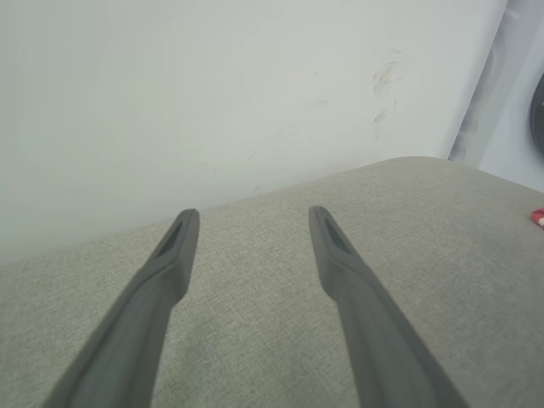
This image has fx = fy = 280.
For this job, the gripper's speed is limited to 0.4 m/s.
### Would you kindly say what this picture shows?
It shows an open two-fingered gripper over a mostly bare grey-beige surface in front of a scuffed white wall.

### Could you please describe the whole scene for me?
Two dark grey gripper fingers reach over a plain, speckled grey-beige surface with a rounded corner. Behind it is a white wall with some scuff marks. At the right edge, a small red item and part of a dark, curved object are only partly in view.

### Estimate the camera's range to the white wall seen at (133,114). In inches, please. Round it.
14

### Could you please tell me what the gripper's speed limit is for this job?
The gripper's speed limit is 0.4 m/s.

